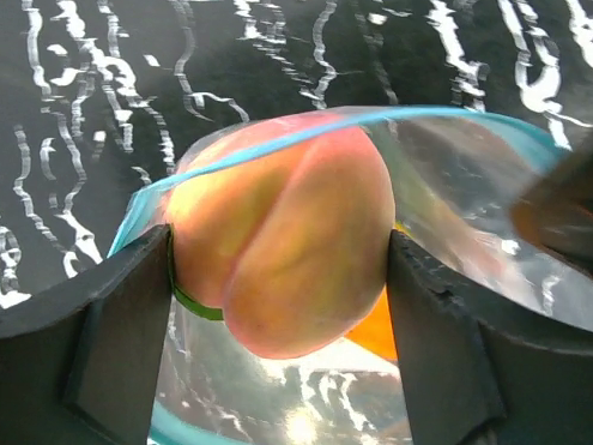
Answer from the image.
Distance from the claw tips to the peach seen at (282, 234) is estimated at 1 inch.
